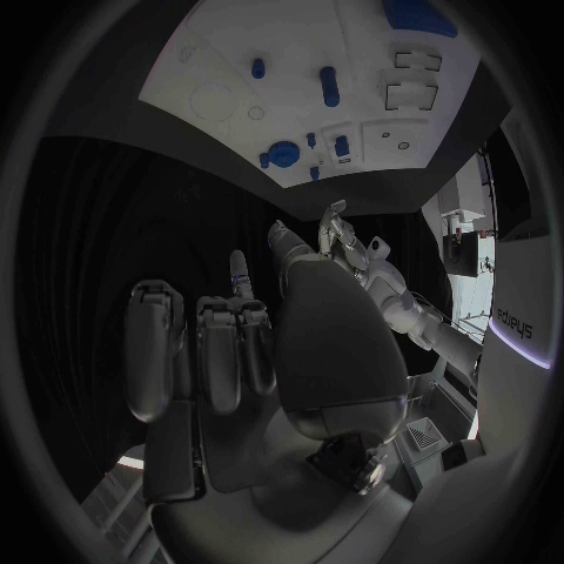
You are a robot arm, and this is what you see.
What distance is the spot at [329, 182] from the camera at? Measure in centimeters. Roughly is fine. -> 40 centimeters.
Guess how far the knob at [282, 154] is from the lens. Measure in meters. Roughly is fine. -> 0.26 meters.
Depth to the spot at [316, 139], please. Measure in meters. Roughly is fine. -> 0.23 meters.
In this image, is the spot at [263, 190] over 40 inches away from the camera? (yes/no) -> No.
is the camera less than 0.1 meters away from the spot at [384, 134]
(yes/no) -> No.
